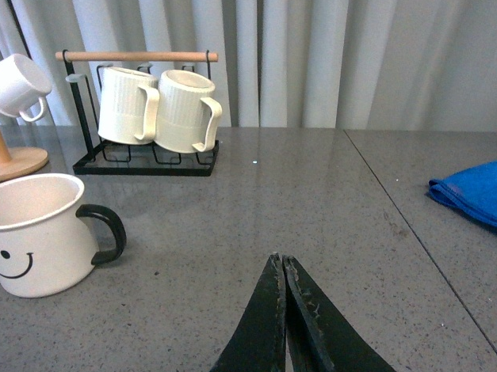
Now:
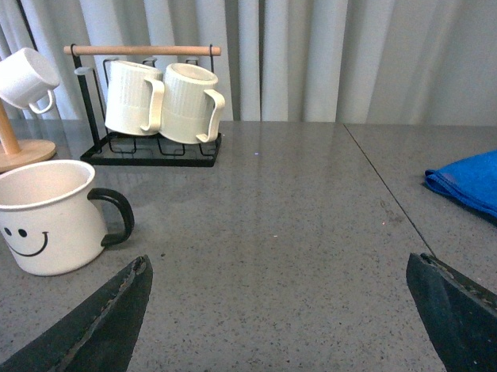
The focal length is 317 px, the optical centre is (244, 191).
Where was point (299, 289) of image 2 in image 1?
hidden
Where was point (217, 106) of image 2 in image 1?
[214, 114]
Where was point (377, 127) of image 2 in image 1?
[378, 133]
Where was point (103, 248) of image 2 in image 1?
[93, 266]
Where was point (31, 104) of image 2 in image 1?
[21, 112]
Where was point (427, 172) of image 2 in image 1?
[431, 182]
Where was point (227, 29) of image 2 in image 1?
[224, 34]
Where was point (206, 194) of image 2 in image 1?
[203, 206]
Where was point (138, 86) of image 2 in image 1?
[132, 94]
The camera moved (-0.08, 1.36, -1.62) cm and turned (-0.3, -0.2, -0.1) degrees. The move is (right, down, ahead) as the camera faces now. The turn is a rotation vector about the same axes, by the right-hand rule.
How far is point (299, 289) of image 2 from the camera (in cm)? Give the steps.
Match in image 1: hidden, so can't triangulate
Depth ≈ 29.5 cm
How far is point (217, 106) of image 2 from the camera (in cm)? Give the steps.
Match in image 1: (214, 114)
Lens distortion: small
Without the rotation = (214, 114) rotated by (0.3, 0.2, 0.1) degrees = (215, 112)
Parallax in y = 112 - 106 = 6 px, too small to triangulate
Depth ≈ 43.6 cm
